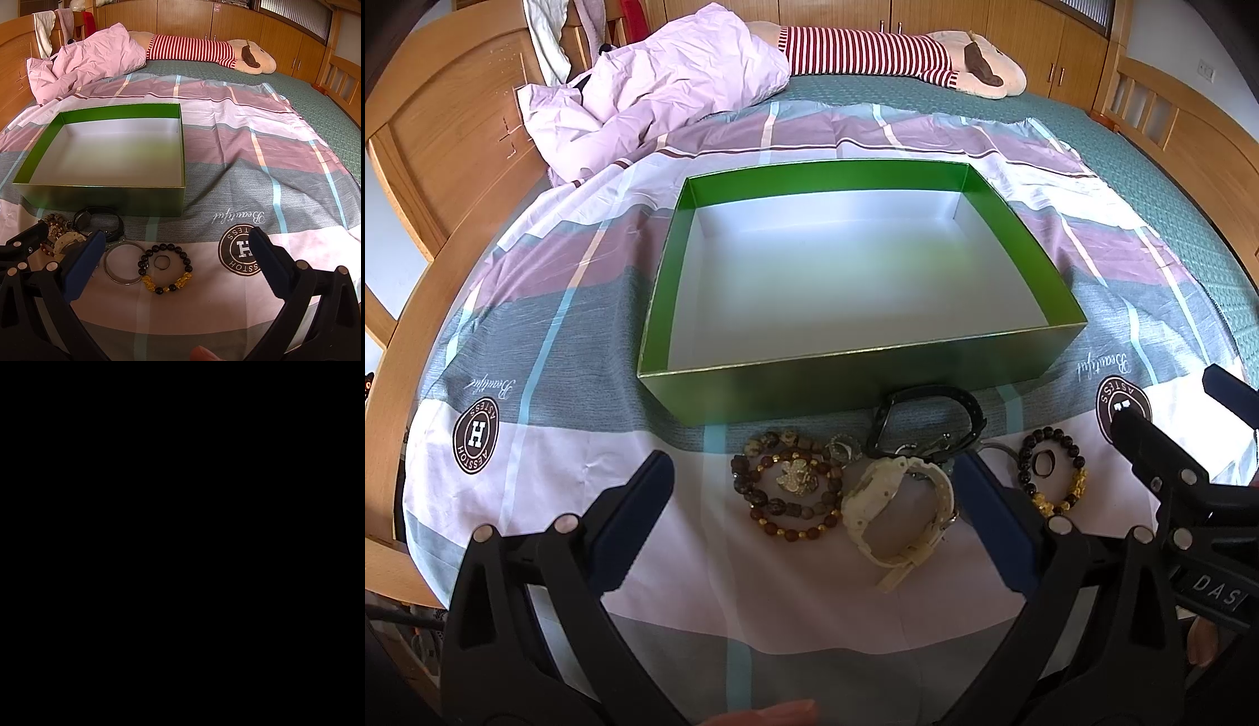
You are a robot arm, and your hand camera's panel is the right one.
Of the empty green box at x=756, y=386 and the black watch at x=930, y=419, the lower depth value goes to the empty green box.
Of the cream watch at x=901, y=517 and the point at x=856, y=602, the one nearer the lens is the point at x=856, y=602.
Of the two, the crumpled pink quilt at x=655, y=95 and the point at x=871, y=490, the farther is the crumpled pink quilt at x=655, y=95.
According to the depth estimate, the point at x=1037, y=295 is 22.5 centimetres from the camera.
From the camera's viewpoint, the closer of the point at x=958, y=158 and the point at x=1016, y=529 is the point at x=1016, y=529.
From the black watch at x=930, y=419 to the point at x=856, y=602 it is 12.7 centimetres.
